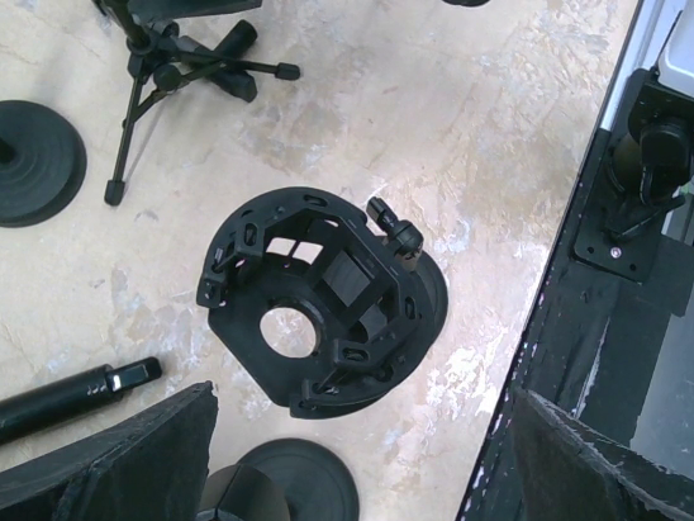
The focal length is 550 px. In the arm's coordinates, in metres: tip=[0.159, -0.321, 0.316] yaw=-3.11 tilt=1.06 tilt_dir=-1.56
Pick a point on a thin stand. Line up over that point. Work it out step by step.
Thin stand: pixel (14, 159)
Where the gripper would land: (364, 410)
Gap right in the image ≈ -0.292 m
Gap up in the image ≈ 0.208 m
Image right, in the arm's axes = (cos(yaw), sin(yaw)) = (cos(-3.11), sin(-3.11)) = (-1.000, -0.032)
Image up, in the arm's axes = (-sin(yaw), cos(yaw)) = (0.032, -1.000)
Move = gap right × image right + gap up × image up = -0.292 × (-1.000, -0.032) + 0.208 × (0.032, -1.000) = (0.299, -0.199) m
Target = tip + move = (0.159, -0.321) + (0.299, -0.199) = (0.458, -0.520) m
Distance to move = √(0.299² + (-0.199)²) = 0.359 m
Lined up before moving (within 0.02 m)? 0.359 ≥ 0.02, so no
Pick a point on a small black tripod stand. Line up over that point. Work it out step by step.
Small black tripod stand: pixel (162, 50)
Where the gripper would land: (364, 410)
Gap right in the image ≈ -0.163 m
Gap up in the image ≈ 0.283 m
Image right, in the arm's axes = (cos(yaw), sin(yaw)) = (cos(-3.11), sin(-3.11)) = (-1.000, -0.032)
Image up, in the arm's axes = (-sin(yaw), cos(yaw)) = (0.032, -1.000)
Move = gap right × image right + gap up × image up = -0.163 × (-1.000, -0.032) + 0.283 × (0.032, -1.000) = (0.172, -0.278) m
Target = tip + move = (0.159, -0.321) + (0.172, -0.278) = (0.331, -0.599) m
Distance to move = √(0.172² + (-0.278)²) = 0.327 m
Lined up before moving (within 0.02 m)? 0.327 ≥ 0.02, so no
